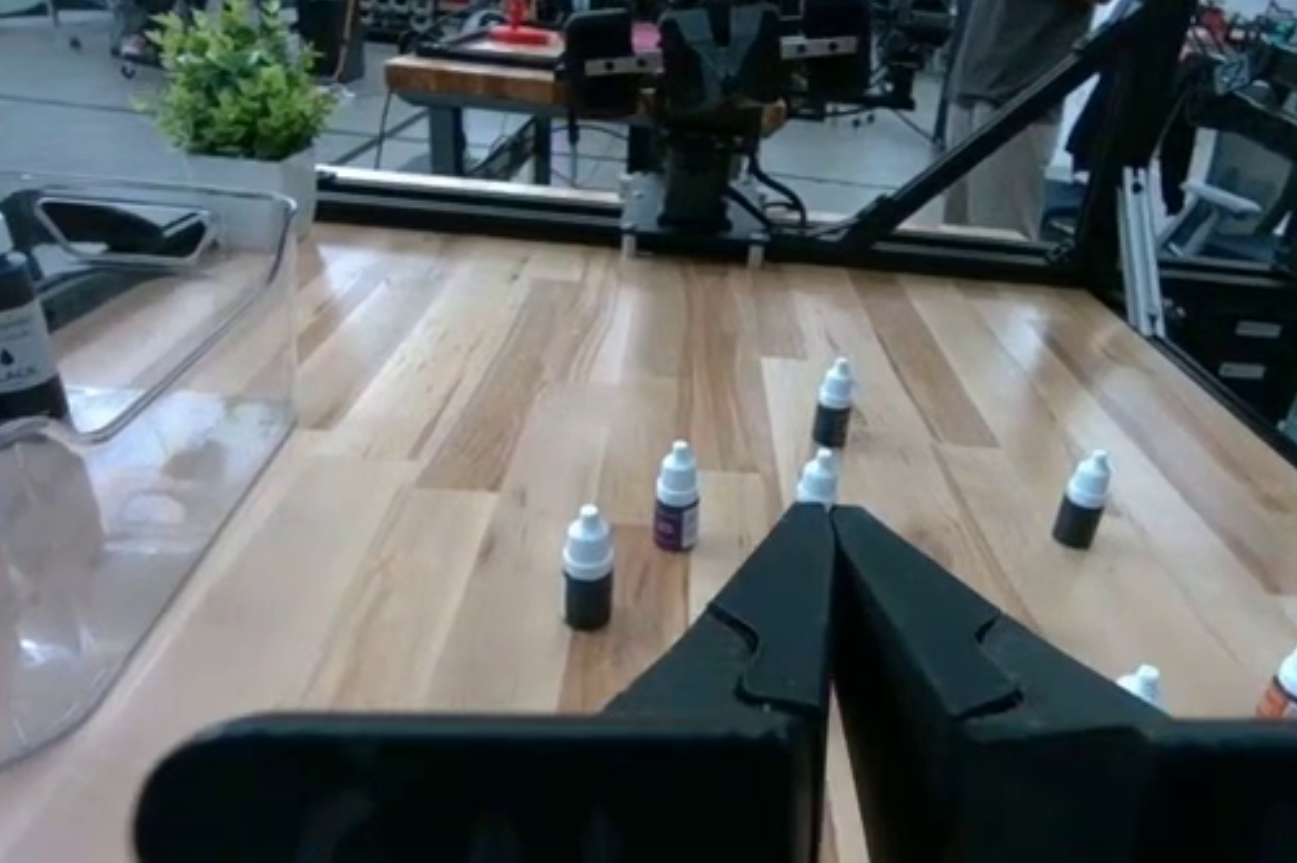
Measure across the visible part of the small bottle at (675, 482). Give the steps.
True size: about 4.7 cm
Opposite edges: (675, 443), (675, 549)
Size in the image = 549 - 443 = 106 px
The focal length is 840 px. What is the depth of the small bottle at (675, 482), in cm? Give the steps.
Depth = focal length * true size / size in the image = 840 * 4.7 / 106 = 37.2 cm
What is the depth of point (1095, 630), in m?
0.349
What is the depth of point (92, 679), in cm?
27.1
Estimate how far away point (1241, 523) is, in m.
0.438
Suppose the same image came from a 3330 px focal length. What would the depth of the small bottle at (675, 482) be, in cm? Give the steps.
Depth = focal length * true size / size in the image = 3330 * 4.7 / 106 = 147.7 cm
